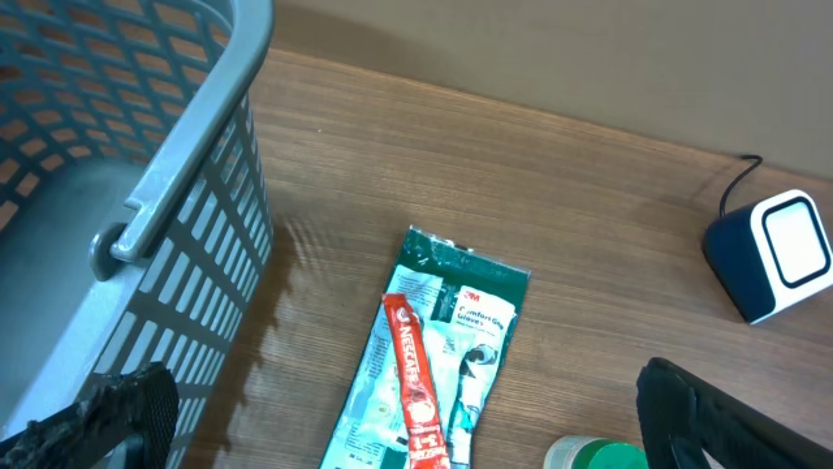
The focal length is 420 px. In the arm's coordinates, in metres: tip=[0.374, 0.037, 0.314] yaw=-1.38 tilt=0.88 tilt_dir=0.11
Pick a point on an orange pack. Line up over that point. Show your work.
Orange pack: pixel (426, 442)
Where the gripper would land: (381, 412)
Error right in the image ≈ 0.037 m
Error up in the image ≈ -0.023 m
Image right, in the arm's axes = (cos(yaw), sin(yaw)) = (cos(-1.38), sin(-1.38)) = (0.190, -0.982)
Image up, in the arm's axes = (-sin(yaw), cos(yaw)) = (0.982, 0.190)
Move = error right × image right + error up × image up = 0.037 × (0.190, -0.982) + (-0.023) × (0.982, 0.190) = (-0.016, -0.041) m
New position = tip + move = (0.374, 0.037) + (-0.016, -0.041) = (0.358, -0.004) m
Length of the move = √((-0.016)² + (-0.041)²) = 0.044 m
Already lined up (within 0.02 m)? 0.044 ≥ 0.02, so no
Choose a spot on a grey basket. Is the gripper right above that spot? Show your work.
Grey basket: pixel (137, 222)
Where the gripper would land: (381, 412)
Error right in the image ≈ -0.099 m
Error up in the image ≈ 0.060 m
Image right, in the arm's axes = (cos(yaw), sin(yaw)) = (cos(-1.38), sin(-1.38)) = (0.190, -0.982)
Image up, in the arm's axes = (-sin(yaw), cos(yaw)) = (0.982, 0.190)
Move = error right × image right + error up × image up = -0.099 × (0.190, -0.982) + 0.060 × (0.982, 0.190) = (0.040, 0.109) m
New position = tip + move = (0.374, 0.037) + (0.040, 0.109) = (0.414, 0.146) m
Length of the move = √(0.040² + 0.109²) = 0.116 m
Lined up (within 0.02 m)? 0.116 ≥ 0.02, so no
